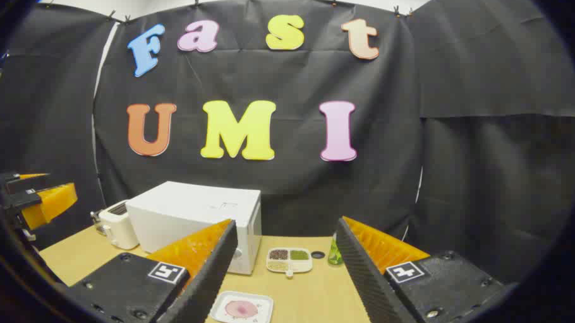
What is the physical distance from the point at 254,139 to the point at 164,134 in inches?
18.37

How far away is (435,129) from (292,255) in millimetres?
875

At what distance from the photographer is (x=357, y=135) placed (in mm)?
879

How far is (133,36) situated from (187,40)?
1.402ft

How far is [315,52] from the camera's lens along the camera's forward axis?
0.832m

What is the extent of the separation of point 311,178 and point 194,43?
975 millimetres

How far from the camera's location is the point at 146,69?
766 millimetres

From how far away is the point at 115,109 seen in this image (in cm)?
81.0

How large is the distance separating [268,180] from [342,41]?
86.4 cm

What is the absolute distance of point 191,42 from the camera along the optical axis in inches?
30.73

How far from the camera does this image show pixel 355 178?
2.990 ft

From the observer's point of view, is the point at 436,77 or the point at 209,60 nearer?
the point at 436,77

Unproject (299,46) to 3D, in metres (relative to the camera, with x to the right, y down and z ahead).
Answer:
(0.065, -0.628, 0.832)

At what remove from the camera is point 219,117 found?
893mm

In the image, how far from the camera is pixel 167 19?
0.698 metres

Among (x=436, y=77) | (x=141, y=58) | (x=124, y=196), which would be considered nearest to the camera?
(x=436, y=77)

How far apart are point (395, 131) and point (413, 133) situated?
109 mm

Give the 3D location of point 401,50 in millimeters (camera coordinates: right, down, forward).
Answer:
(618, -649, 785)

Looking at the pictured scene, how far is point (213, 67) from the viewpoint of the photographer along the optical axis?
2.752 ft

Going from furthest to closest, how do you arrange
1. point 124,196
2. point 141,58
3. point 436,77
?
point 124,196
point 141,58
point 436,77

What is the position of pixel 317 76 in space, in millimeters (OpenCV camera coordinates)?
(143, -444, 852)

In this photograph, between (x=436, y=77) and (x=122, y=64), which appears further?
(x=122, y=64)
